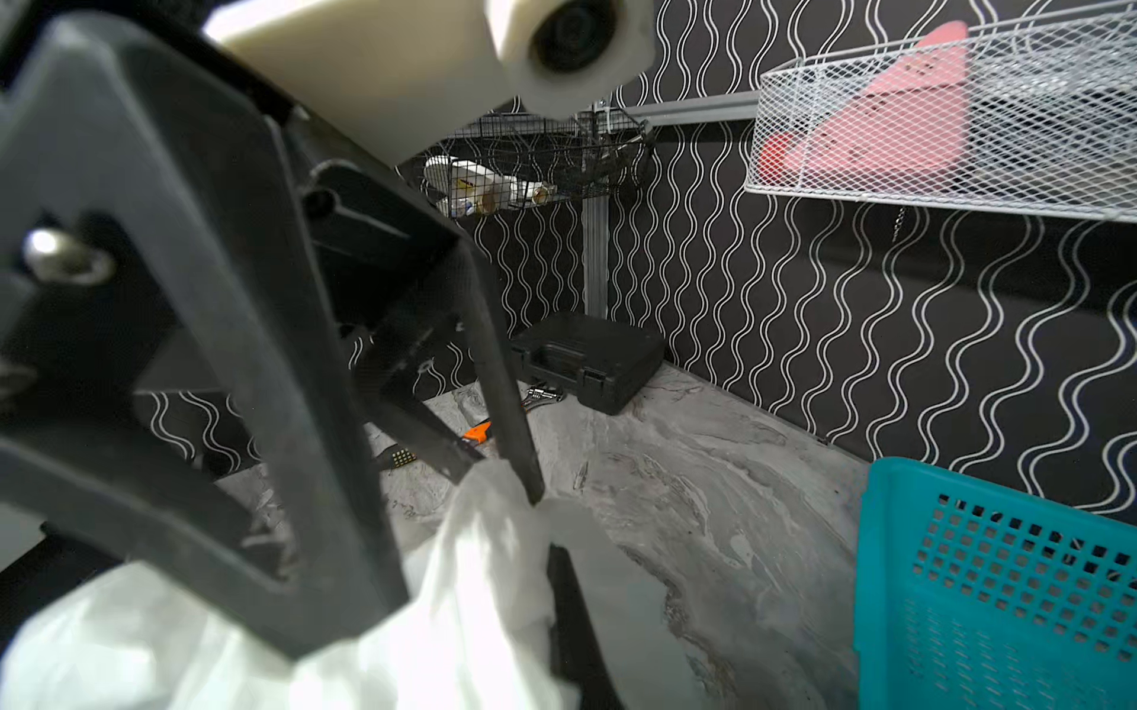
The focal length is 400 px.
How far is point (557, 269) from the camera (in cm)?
85.3
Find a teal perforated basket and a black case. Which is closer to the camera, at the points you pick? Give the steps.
Teal perforated basket: pixel (984, 584), depth ≈ 34.5 cm
Black case: pixel (591, 362), depth ≈ 64.2 cm
Depths: 34.5 < 64.2
Answer: teal perforated basket
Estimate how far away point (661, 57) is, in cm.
64.9
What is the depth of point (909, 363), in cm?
47.6
